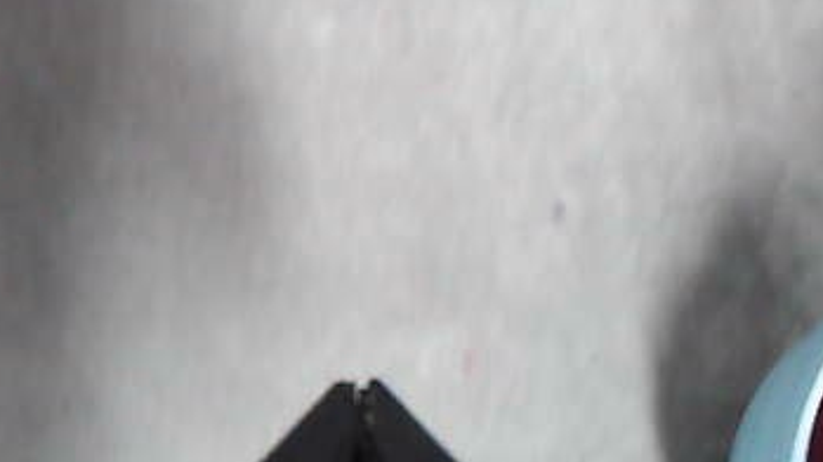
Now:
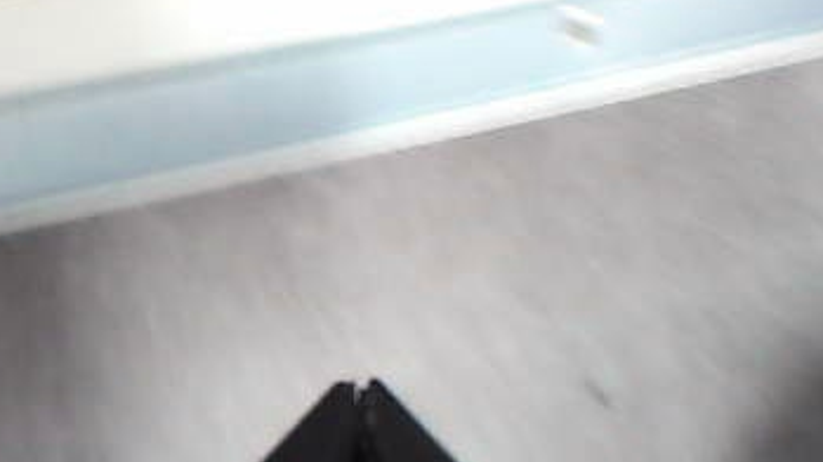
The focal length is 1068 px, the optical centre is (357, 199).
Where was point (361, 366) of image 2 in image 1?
[365, 146]
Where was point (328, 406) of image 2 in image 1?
on the gripper
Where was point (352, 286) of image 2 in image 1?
[365, 80]
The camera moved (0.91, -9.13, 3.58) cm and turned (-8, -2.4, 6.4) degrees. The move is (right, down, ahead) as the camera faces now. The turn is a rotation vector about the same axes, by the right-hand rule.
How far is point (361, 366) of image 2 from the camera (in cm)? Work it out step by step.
Match in image 1: (365, 146)
Lens distortion: small
With the camera's turn undone = (365, 146) rotated by (8, 2.4, -6.4) degrees = (396, -8)
Shift in y = -8 - 366 = -374 px
Pixels from centre = -8 - 199 = -207 px
Depth = (focal length * move down - pixels from centre * move ahead) / shift = (1068 * (-9.13) - (-207) * 3.58) / (-374) = (-9750.84 - (-741.06)) / (-374) = -9009.78 / (-374) = 24.1 cm
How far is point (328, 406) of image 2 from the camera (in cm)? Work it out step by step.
Match in image 1: it moves with the camera, so can't triangulate
Estimated depth: about 12.2 cm
